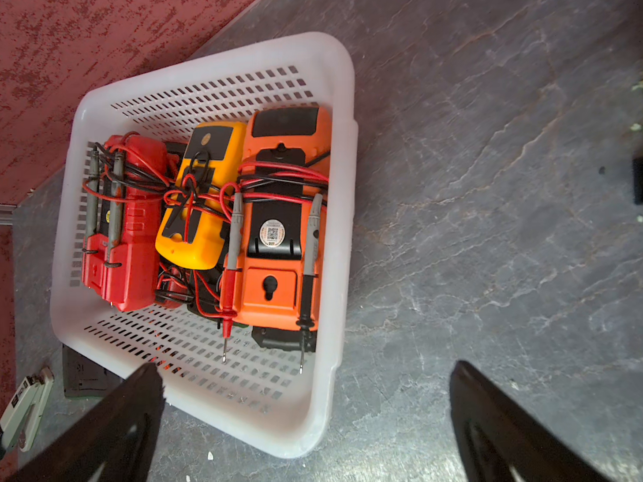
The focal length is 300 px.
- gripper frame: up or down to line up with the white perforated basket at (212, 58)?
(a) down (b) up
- b
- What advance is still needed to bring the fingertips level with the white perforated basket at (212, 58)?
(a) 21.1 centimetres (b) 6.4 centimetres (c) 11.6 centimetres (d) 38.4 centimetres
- a
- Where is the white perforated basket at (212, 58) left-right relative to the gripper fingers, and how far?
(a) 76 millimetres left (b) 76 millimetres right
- a
